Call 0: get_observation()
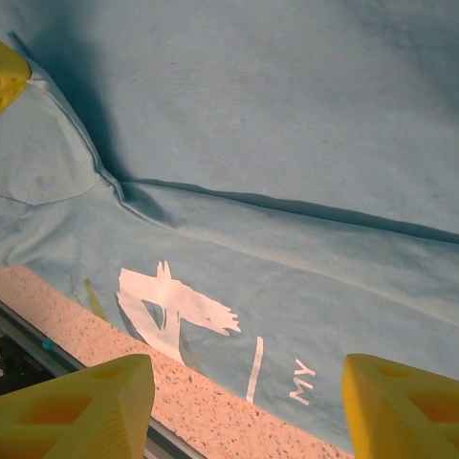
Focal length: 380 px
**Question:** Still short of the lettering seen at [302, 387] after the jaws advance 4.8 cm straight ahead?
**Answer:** Yep

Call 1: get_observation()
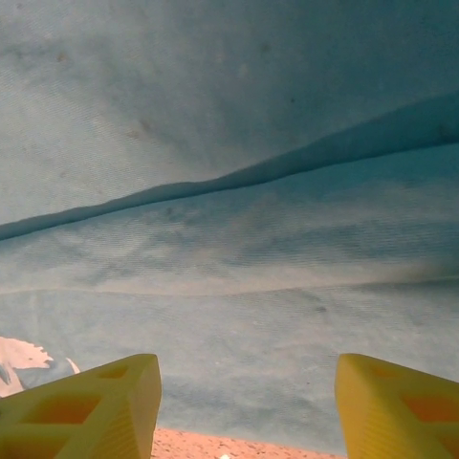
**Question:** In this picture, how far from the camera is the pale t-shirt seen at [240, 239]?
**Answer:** 10.9 cm

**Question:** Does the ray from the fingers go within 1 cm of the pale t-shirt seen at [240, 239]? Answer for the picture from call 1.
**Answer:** Nope

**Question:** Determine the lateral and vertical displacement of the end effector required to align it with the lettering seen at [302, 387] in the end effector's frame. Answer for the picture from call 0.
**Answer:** 3.3 cm right, 10.2 cm down

